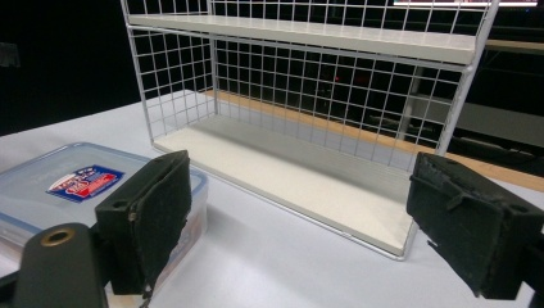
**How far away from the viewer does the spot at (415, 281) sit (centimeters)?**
Around 25.5 cm

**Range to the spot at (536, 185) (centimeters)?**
Around 41.1 cm

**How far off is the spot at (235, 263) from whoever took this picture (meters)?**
Around 0.267 m

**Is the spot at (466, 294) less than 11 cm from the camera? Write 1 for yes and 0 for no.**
0

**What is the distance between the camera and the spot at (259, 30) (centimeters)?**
Around 26.7 cm

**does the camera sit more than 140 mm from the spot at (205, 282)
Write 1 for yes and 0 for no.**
1

